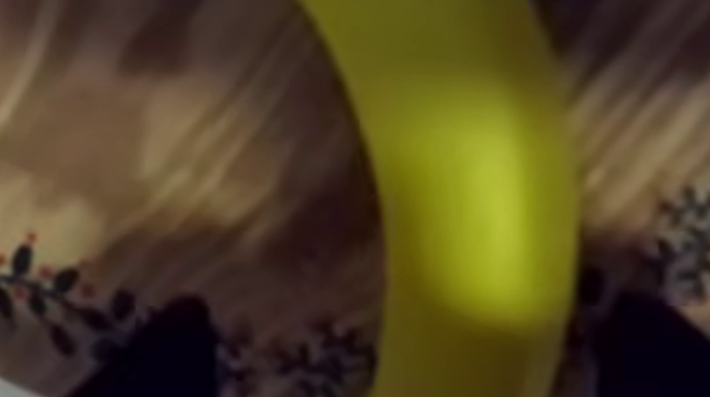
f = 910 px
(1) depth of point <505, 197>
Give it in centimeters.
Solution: 14.2
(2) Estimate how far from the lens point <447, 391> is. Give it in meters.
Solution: 0.152
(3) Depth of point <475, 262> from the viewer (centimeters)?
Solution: 14.4
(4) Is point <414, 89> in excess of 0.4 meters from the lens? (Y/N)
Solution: N
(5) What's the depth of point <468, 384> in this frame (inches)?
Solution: 5.9
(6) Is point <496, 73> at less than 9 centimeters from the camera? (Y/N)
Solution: N
